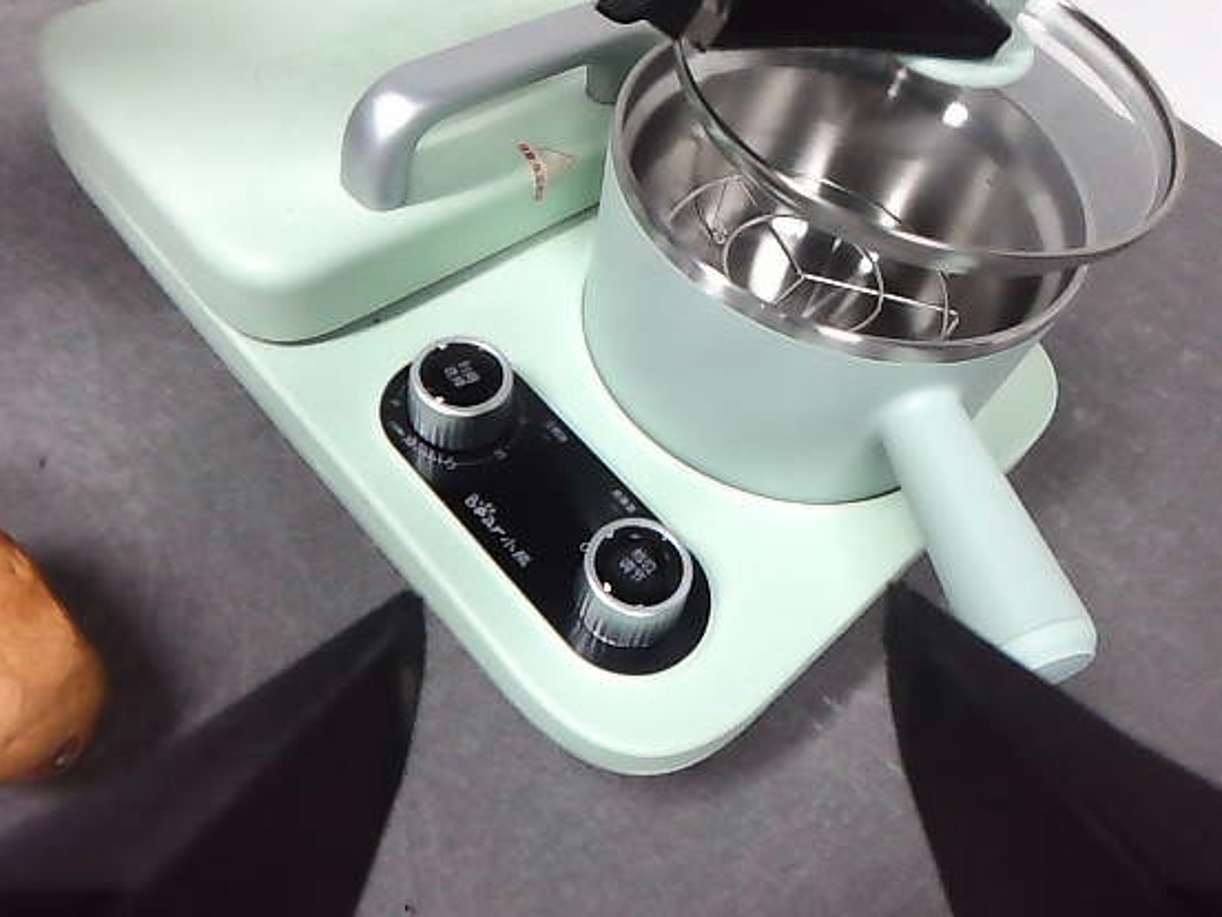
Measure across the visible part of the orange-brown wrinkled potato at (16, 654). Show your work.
Real size: about 6.4 cm
Endpoints: (16, 545), (16, 778)
Size in the image = 778 - 545 = 233 px
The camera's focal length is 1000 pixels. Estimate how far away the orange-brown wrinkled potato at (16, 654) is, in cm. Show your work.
Distance = focal length * real size / size in the image = 1000 * 6.4 / 233 = 27.5 cm
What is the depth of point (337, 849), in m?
0.096
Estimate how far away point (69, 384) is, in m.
0.375
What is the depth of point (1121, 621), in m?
0.401
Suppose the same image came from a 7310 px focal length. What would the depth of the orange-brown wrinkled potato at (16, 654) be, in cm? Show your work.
Distance = focal length * real size / size in the image = 7310 * 6.4 / 233 = 200.8 cm
